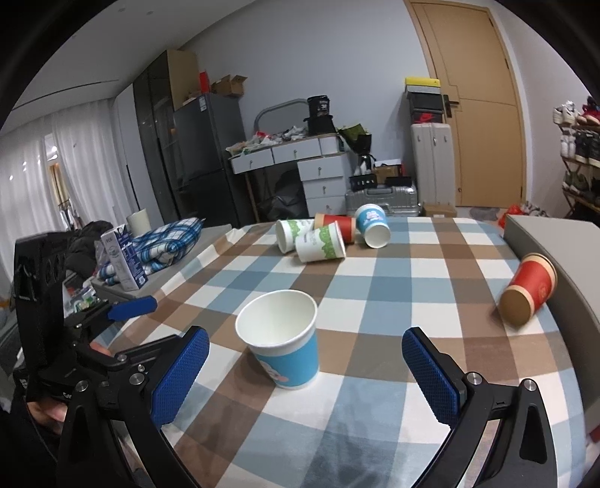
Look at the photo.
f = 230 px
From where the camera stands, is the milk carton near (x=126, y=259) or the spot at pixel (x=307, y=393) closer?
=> spot at pixel (x=307, y=393)
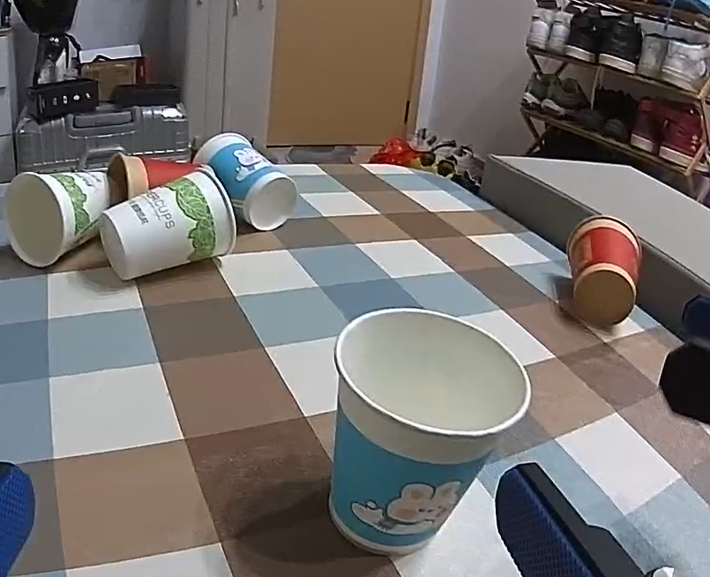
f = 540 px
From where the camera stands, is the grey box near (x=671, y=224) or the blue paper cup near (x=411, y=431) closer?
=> blue paper cup
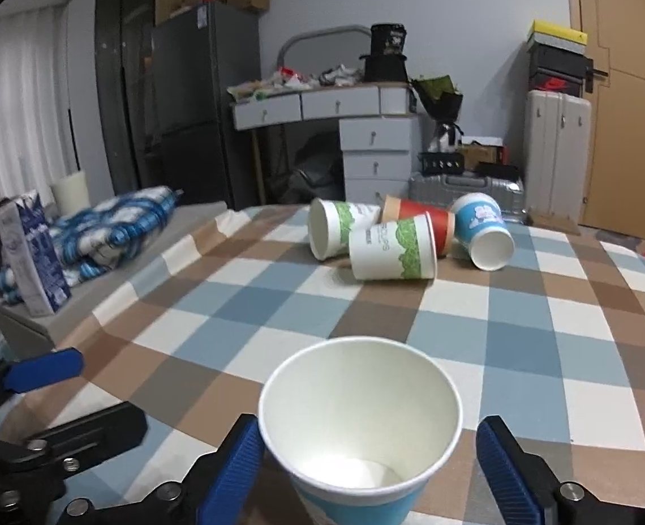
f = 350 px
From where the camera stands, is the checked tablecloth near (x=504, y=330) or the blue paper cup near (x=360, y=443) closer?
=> blue paper cup
